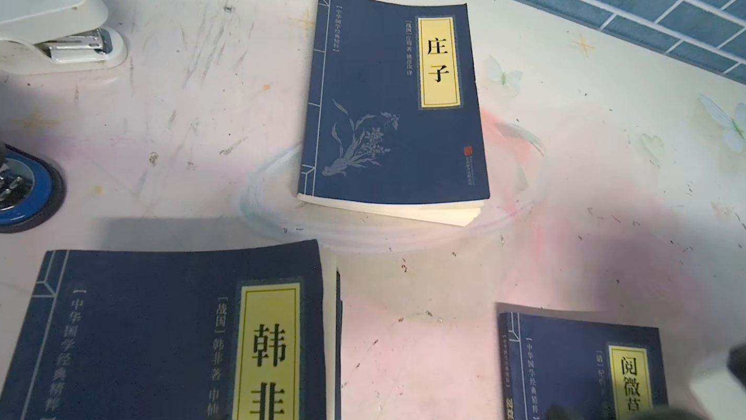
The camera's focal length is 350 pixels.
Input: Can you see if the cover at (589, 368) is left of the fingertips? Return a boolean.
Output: False
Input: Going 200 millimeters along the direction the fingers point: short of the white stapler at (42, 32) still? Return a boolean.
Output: False
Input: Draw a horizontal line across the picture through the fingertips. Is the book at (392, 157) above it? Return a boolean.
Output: True.
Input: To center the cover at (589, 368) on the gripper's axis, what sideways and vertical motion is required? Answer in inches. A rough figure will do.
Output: 6 inches to the right / 5 inches down.
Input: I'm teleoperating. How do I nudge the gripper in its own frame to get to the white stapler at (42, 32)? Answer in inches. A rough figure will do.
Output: 8 inches to the left / 3 inches up / 6 inches forward.
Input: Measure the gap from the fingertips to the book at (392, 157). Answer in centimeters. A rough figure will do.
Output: Roughly 18 centimeters.
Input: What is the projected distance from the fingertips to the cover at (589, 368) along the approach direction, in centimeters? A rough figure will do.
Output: Roughly 12 centimeters.
